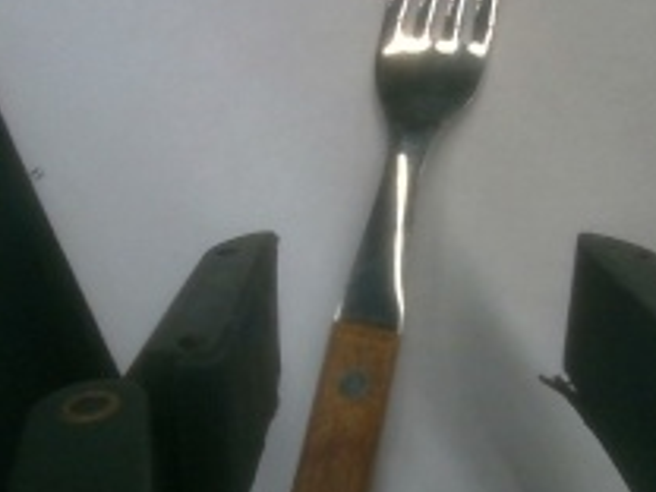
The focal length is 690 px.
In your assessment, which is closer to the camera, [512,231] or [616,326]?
[616,326]

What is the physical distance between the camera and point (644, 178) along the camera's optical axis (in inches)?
5.42

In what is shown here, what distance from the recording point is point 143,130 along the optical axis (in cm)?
15.7

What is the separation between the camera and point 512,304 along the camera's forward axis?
0.137 metres

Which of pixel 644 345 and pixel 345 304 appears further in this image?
pixel 345 304

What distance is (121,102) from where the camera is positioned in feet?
0.522

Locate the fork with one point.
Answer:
(389,250)

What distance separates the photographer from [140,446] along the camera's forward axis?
0.062 m

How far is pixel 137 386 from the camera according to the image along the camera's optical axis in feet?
0.233

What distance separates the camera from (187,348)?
0.242 feet

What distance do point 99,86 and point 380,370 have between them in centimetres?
9.2

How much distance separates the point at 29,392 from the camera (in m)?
0.167

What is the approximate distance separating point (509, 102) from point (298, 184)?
49 millimetres

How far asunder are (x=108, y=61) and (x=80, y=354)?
6.9 cm

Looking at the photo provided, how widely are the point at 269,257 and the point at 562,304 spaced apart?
0.065 meters

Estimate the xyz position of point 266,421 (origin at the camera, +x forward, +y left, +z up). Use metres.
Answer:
(0.095, 0.008, -0.024)

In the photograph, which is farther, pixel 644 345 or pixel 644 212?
pixel 644 212

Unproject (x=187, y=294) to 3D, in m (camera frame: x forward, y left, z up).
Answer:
(0.087, 0.017, -0.006)
